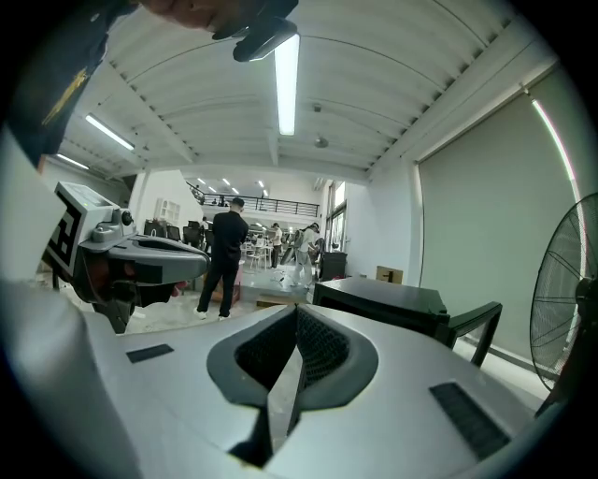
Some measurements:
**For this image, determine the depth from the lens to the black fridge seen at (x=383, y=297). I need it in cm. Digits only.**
35.4

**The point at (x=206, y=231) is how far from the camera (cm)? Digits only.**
297.1

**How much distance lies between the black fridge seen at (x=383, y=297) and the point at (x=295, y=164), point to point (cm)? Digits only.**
276.8

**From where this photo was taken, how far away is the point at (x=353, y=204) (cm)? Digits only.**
342.3

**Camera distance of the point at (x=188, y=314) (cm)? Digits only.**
159.2

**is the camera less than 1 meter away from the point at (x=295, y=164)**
no

